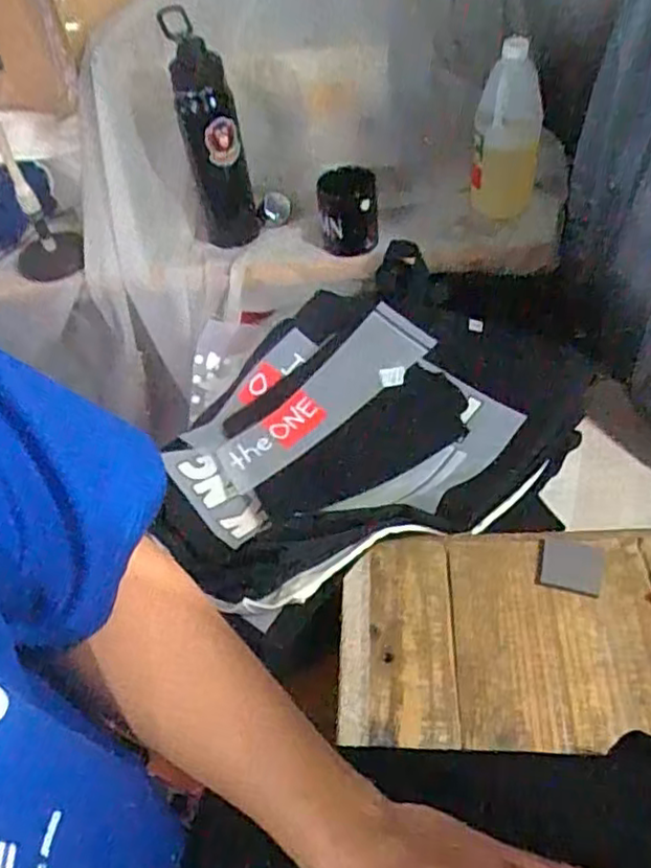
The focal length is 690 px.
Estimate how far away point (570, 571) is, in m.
0.673
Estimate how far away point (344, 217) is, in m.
0.949
